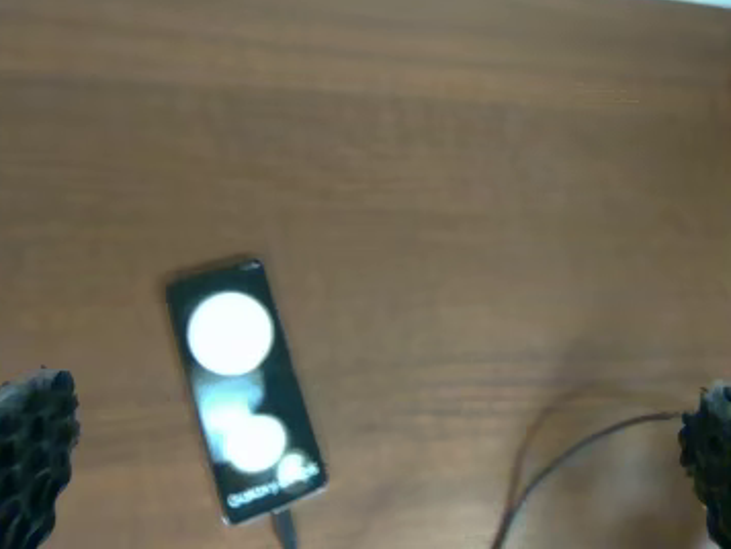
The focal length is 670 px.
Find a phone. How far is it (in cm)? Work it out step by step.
Location: (261, 443)
Edges: (211, 268), (279, 509)
Span in pixels = sqrt((279 - 211)**2 + (509 - 268)**2) = 250 px
True span ~ 16.7 cm
Depth = focal length * true span / span in pixels = 670 * 16.7 / 250 = 44.8 cm
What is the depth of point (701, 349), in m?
0.591
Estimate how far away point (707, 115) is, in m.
0.704
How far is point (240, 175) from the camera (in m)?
0.514
